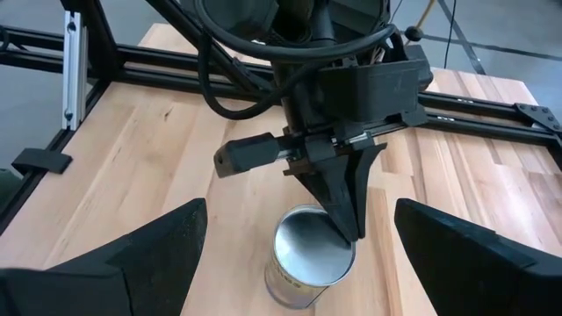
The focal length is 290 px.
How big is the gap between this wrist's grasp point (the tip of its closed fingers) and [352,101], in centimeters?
8.1

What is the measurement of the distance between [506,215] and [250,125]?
1.236 ft

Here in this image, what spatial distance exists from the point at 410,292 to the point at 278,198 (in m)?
0.18

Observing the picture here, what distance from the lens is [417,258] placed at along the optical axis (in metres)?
0.09

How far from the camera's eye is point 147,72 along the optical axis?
454 mm

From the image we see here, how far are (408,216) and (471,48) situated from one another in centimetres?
300.8

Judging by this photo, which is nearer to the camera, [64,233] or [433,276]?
[433,276]

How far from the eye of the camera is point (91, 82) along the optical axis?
16.90 inches

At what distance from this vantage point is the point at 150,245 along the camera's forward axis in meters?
0.07

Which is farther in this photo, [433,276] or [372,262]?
[372,262]

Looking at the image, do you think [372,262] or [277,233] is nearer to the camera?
[277,233]

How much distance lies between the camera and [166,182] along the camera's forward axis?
35.5cm

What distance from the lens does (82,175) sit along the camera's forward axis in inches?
13.66

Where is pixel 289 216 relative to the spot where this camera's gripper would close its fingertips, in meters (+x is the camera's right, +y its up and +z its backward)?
(-0.003, -0.029, -0.130)

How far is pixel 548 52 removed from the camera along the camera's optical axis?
2555 millimetres

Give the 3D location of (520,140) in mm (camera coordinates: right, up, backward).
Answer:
(401, 32, -470)

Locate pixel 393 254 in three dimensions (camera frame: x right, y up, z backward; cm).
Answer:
(13.3, -11.1, -33.1)

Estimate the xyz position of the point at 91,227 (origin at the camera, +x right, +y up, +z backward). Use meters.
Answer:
(-0.208, -0.075, -0.312)

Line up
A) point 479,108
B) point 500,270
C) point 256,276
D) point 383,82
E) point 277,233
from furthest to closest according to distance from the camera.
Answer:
point 479,108 → point 256,276 → point 277,233 → point 383,82 → point 500,270

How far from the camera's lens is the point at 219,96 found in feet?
1.50

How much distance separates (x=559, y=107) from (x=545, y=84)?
0.27m

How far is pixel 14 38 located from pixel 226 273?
519mm

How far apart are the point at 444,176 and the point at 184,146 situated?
14.69 inches

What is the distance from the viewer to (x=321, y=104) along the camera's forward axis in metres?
0.20

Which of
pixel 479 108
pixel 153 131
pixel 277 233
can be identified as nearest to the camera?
pixel 277 233

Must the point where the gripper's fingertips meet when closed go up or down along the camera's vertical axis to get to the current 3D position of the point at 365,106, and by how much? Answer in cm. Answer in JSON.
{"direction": "up", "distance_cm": 4.8}

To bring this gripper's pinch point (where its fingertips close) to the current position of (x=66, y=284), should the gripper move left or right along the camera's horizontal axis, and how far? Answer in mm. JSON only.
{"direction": "left", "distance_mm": 43}
